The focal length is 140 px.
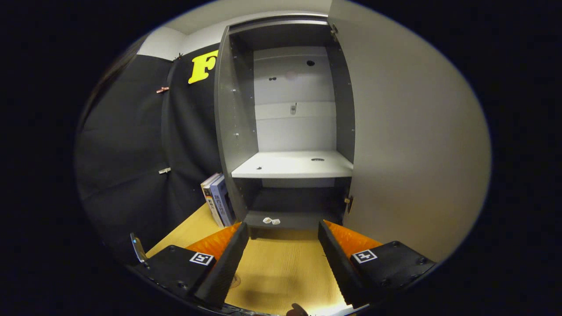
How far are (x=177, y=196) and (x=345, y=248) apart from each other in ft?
4.268

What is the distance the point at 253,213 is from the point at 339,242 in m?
0.459

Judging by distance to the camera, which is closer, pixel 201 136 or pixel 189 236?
pixel 189 236

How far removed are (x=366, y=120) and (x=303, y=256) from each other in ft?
1.593

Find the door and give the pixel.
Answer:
(408, 145)

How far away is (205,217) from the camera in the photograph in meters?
0.620

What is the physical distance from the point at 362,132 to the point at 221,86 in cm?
37.7

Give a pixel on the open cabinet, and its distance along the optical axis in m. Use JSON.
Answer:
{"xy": [292, 164], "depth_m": 0.412}

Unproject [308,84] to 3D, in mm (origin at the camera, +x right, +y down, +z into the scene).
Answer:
(113, -375, 512)

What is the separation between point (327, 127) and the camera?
56.0cm

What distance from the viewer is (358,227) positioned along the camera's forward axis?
0.912ft

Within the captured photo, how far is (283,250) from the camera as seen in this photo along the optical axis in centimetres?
39.9

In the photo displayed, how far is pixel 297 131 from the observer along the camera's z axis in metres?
0.584

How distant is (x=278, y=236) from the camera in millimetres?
479

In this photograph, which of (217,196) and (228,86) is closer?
(228,86)

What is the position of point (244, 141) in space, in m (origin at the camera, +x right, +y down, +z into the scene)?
(-0.131, -0.081, 0.472)

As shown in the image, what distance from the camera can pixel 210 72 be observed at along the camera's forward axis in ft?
2.327

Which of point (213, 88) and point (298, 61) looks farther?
point (213, 88)

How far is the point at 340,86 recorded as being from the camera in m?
0.393
